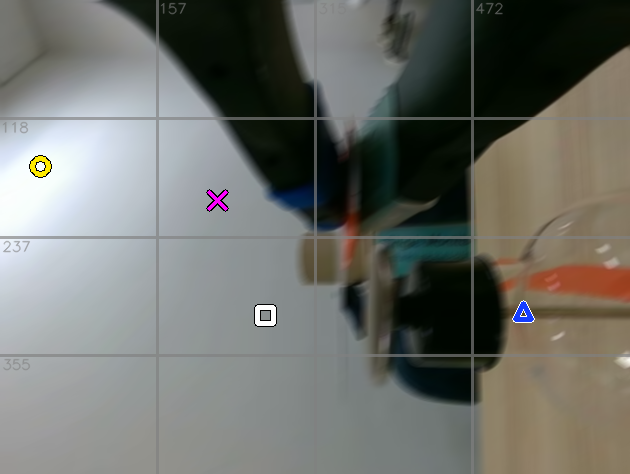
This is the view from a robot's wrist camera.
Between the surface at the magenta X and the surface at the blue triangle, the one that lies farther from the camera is the surface at the magenta X.
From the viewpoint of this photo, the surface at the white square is 106.8 cm away.
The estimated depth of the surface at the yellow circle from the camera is 154.4 cm.
